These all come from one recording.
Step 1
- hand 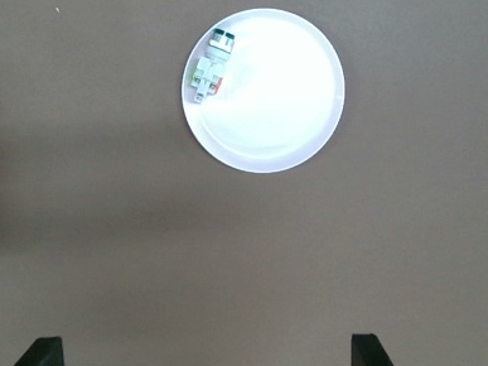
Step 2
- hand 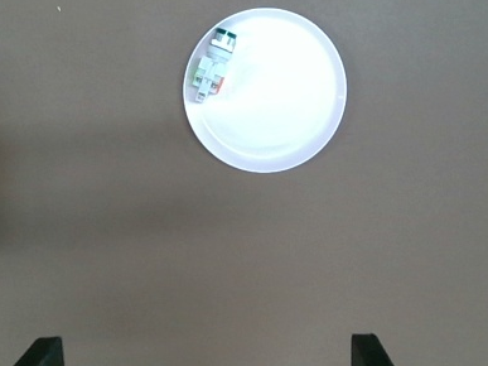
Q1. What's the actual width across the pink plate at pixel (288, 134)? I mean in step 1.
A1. 186 mm

